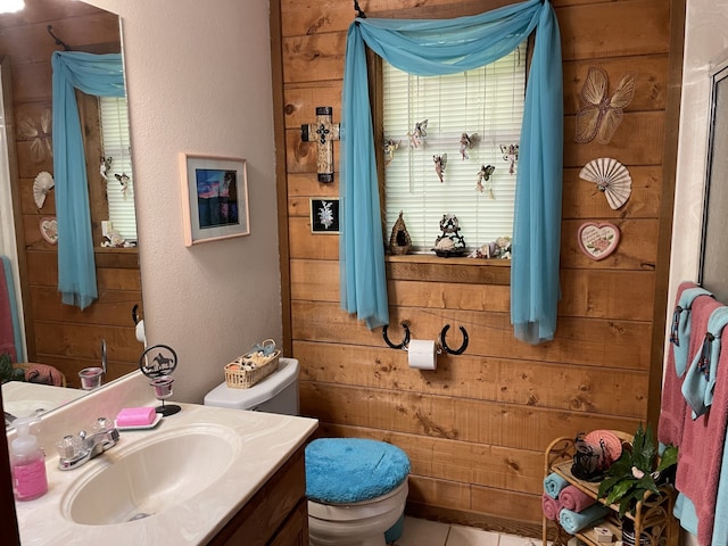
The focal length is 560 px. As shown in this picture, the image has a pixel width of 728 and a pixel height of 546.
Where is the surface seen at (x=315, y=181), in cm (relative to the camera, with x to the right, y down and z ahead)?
(-22, -42, 257)

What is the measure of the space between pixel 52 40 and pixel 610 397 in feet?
7.46

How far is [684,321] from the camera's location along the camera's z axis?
1.74 m

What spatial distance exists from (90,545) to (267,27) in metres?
2.14

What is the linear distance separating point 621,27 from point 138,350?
2.06 meters

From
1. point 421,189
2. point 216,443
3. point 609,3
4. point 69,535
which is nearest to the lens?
point 69,535

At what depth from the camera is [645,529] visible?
1913mm

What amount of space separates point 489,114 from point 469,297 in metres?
0.78

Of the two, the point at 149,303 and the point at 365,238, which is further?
the point at 365,238

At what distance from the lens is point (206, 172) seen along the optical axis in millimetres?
2045

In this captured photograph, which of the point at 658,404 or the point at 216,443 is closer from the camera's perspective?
the point at 216,443

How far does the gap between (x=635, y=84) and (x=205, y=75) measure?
159 centimetres

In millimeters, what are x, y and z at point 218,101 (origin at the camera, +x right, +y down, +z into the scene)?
(-549, -648, 2129)

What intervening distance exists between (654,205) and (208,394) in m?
1.80

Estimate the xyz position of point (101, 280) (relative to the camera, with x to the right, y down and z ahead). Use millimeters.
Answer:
(-747, 21, 1602)

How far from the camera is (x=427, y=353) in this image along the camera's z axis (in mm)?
2404

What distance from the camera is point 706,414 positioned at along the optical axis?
1.50m

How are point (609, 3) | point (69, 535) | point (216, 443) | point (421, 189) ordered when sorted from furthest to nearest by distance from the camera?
point (421, 189) > point (609, 3) > point (216, 443) > point (69, 535)

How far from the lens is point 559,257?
2.23 metres

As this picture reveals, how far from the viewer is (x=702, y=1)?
1.88 metres

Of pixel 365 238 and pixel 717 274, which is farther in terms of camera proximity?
pixel 365 238

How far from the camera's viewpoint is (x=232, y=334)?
2262 mm

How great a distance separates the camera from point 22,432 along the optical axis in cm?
130
